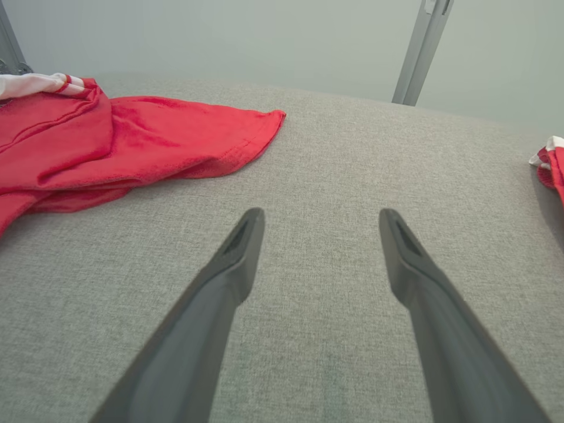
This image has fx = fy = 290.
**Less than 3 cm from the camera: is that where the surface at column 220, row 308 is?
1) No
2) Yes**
1

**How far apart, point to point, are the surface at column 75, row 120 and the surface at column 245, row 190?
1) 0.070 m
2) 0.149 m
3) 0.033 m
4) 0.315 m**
2

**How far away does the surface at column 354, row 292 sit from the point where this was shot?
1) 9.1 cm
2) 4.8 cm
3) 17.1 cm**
3

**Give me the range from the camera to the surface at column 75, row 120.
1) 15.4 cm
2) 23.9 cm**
2

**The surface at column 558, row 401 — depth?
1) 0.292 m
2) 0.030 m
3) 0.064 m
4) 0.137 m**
4

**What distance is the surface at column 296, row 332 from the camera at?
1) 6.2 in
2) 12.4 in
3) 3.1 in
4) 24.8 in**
1

